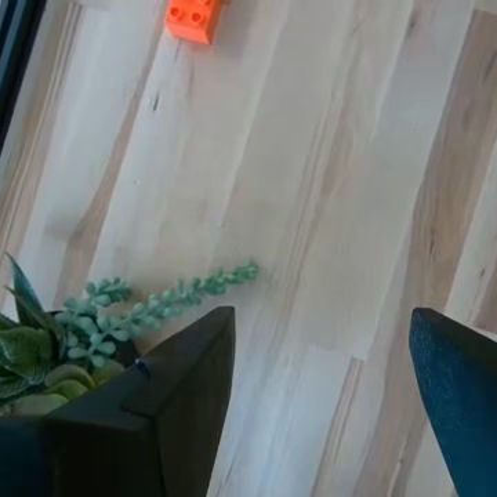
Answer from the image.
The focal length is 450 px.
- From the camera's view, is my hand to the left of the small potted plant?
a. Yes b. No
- b.
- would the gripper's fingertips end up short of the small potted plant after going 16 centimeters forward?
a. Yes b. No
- b.
